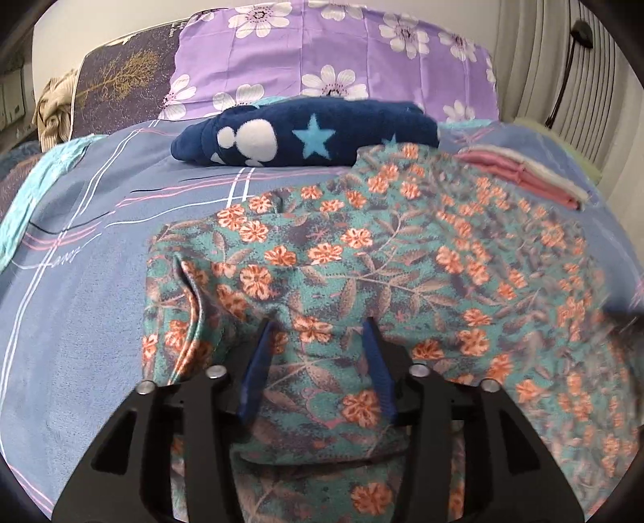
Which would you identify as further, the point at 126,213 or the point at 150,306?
the point at 126,213

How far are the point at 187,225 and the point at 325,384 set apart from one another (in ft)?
0.458

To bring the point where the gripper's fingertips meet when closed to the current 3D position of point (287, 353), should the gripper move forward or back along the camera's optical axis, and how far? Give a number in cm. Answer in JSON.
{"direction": "back", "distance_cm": 2.0}

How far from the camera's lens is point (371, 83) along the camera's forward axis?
2.380 ft

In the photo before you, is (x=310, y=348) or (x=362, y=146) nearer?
(x=310, y=348)

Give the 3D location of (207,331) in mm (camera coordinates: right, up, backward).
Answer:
(-47, -30, -94)

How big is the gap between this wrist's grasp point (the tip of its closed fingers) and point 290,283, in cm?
2.8

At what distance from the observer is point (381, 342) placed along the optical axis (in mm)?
97

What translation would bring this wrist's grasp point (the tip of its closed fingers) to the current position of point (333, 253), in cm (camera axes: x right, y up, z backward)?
(0.9, 4.0, -2.7)

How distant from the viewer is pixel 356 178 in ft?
0.708

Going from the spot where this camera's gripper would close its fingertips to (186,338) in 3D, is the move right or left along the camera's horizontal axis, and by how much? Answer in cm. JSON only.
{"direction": "left", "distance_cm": 5.4}

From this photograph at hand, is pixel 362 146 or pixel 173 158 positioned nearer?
pixel 362 146

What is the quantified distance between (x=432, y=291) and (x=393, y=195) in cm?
10.1

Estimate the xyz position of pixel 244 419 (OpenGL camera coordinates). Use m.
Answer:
(-0.022, -0.047, -0.060)

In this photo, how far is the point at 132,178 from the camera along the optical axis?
29.6 centimetres

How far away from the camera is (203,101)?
624mm

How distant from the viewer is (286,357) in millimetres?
109

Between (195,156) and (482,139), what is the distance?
0.763m

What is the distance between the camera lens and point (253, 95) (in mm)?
661

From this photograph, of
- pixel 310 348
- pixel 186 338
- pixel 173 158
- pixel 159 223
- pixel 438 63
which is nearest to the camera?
pixel 186 338

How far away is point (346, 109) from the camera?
257 millimetres

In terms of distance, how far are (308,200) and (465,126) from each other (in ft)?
2.606

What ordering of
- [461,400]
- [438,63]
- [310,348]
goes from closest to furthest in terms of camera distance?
[461,400]
[310,348]
[438,63]

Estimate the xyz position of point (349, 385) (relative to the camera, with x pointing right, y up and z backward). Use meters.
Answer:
(0.014, -0.055, -0.100)

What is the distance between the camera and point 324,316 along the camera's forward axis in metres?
0.126

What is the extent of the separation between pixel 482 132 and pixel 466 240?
68.8 cm

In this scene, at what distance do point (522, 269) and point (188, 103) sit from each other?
92.2 centimetres
